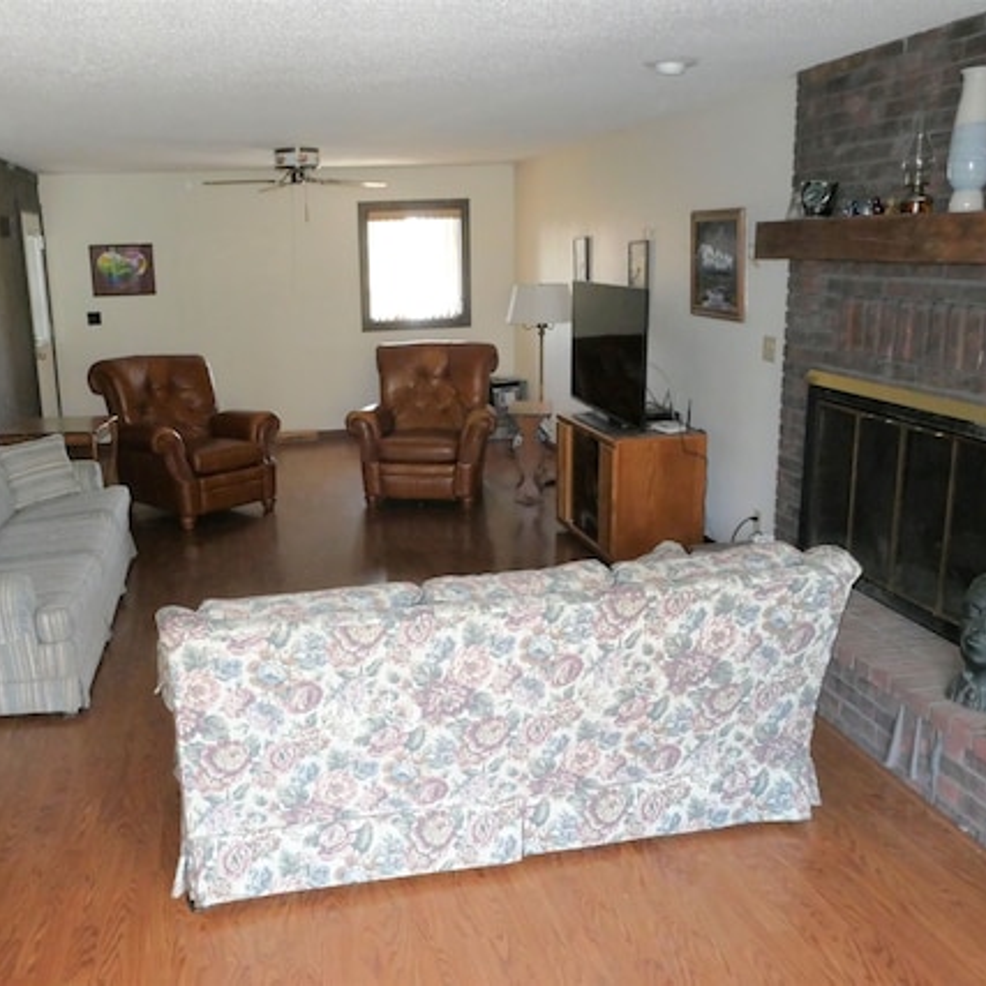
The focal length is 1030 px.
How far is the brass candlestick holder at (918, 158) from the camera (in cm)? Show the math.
Endpoints: (919, 114), (919, 214)
Actual size ≈ 34.0 cm
Apparent size = 214 − 114 = 100 px
Depth = focal length × actual size / apparent size = 1030 × 34.0 / 100 = 350.2 cm
